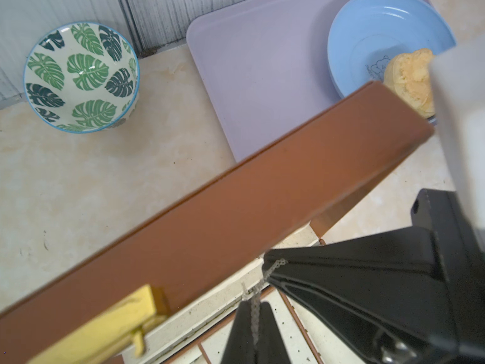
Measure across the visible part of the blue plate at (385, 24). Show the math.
Actual size ≈ 17.2 cm
Edges: (328, 57), (433, 8)
Apparent size = √((433 − 328)² + (57 − 8)²) = 116 px
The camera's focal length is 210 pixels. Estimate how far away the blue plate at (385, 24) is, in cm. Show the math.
Depth = focal length × actual size ÷ apparent size = 210 × 17.2 ÷ 116 = 31.1 cm
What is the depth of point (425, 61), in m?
0.281
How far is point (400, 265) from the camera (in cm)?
8.7
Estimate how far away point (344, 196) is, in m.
0.085
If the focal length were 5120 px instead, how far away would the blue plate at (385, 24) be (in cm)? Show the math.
Depth = focal length × actual size ÷ apparent size = 5120 × 17.2 ÷ 116 = 759.2 cm
